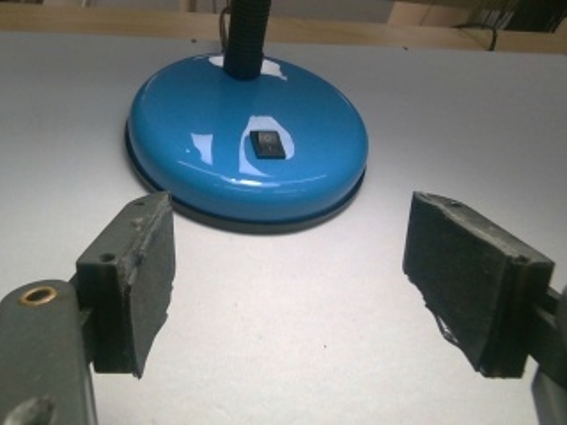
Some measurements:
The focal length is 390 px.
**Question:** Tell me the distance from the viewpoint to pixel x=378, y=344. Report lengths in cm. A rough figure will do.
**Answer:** 17

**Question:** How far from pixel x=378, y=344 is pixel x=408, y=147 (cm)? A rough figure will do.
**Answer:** 15

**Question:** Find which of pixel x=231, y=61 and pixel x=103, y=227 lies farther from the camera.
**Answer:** pixel x=231, y=61

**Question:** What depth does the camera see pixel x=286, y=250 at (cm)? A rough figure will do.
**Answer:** 19

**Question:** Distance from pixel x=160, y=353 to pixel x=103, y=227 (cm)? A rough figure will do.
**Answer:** 7

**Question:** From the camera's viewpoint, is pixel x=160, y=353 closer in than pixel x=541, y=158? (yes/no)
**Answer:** yes

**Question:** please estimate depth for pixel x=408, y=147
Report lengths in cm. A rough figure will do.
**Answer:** 27

